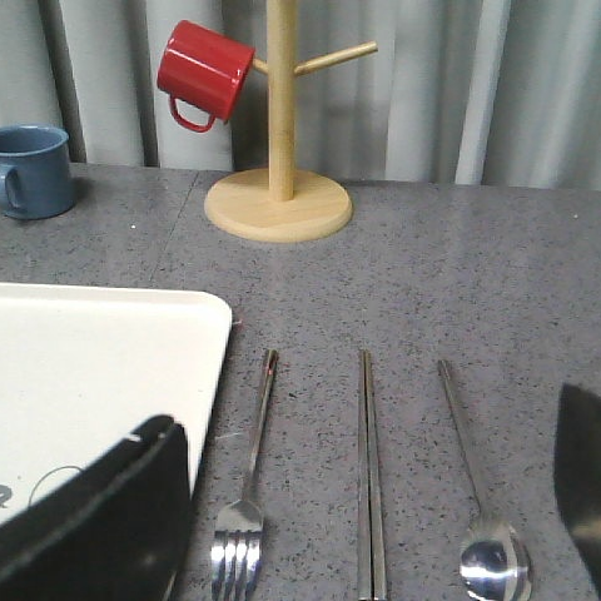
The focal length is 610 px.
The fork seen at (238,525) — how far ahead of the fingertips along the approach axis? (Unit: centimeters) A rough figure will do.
16 cm

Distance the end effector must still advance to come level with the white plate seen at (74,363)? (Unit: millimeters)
276 mm

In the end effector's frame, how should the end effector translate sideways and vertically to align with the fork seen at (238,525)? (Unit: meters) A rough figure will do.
Left 0.07 m, then down 0.16 m

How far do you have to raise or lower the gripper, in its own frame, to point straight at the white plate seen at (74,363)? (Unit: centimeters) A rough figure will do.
Down 13 cm

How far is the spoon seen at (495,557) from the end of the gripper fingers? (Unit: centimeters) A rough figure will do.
24 cm

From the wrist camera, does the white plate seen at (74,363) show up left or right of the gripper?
Left

